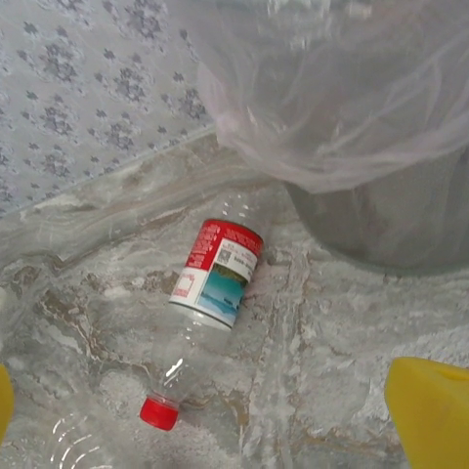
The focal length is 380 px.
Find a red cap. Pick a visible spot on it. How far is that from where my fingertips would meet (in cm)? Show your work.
Where the fingertips would meet: pixel (199, 379), depth ~ 9.3 cm
Red cap: pixel (157, 414), depth ~ 32.0 cm
Forward = object depth - fingertip depth = 32.0 - 9.3 = 22.7 cm
Right of the fingertips ~ -3.2 cm
Down from the fingertips ~ 11.6 cm
Distance = sqrt(forward**2 + right**2 + down**2) = sqrt(22.7**2 + (-3.2)**2 + 11.6**2) = 25.7 cm
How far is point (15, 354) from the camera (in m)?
0.475
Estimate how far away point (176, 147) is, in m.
0.536
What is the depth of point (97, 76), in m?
0.465
